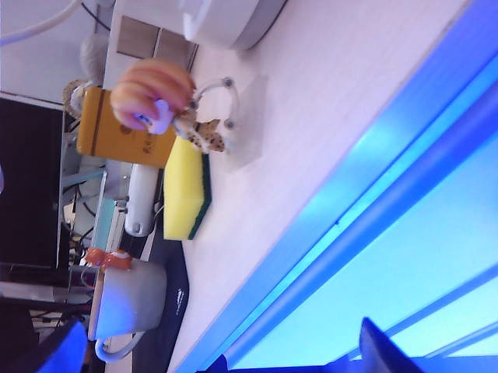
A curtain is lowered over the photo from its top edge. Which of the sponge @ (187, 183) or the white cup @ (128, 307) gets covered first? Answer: The sponge.
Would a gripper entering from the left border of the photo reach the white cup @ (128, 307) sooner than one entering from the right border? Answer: Yes.
